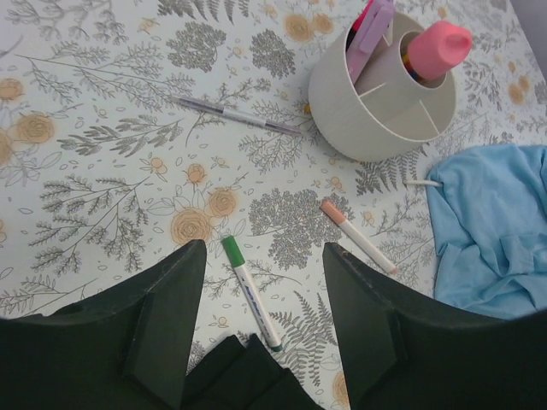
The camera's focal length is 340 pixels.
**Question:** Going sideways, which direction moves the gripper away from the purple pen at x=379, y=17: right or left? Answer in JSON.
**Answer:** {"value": "left"}

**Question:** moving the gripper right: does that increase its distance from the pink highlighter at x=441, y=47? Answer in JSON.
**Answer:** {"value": false}

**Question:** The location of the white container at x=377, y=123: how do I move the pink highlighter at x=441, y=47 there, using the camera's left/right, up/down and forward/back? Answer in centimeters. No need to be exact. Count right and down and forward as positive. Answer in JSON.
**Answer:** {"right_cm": -4, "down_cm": 6, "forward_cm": 3}

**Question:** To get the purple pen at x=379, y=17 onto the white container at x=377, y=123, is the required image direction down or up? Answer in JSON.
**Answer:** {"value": "down"}

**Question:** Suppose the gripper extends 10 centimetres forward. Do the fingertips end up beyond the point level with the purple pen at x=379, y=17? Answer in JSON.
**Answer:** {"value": false}

